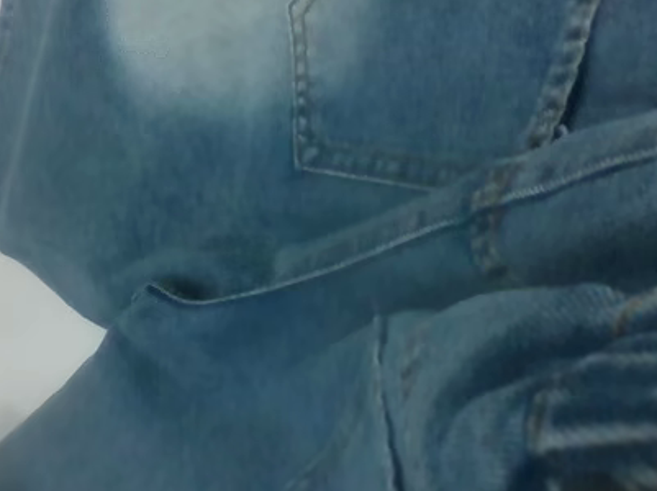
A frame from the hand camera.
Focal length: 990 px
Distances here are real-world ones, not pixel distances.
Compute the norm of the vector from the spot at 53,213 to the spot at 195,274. About 10.3 centimetres
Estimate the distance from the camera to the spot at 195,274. About 38.2 centimetres
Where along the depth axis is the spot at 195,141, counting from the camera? About 39.4 centimetres
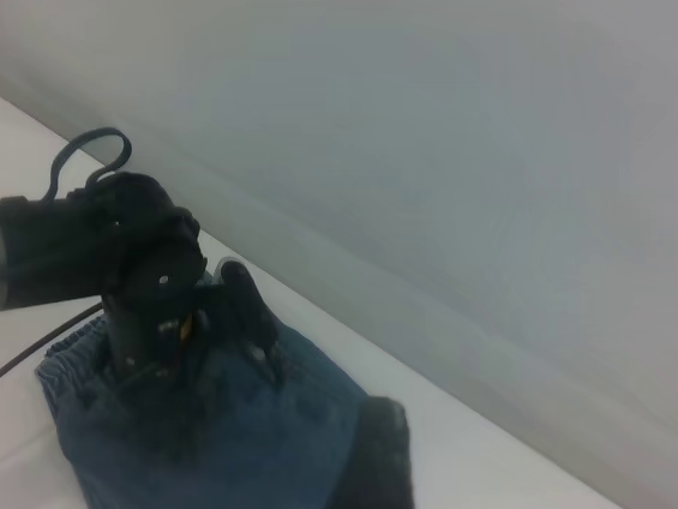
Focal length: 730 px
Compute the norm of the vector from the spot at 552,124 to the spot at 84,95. About 58.2 centimetres
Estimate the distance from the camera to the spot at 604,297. About 62.1 centimetres
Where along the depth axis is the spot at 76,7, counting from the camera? About 78.4 centimetres
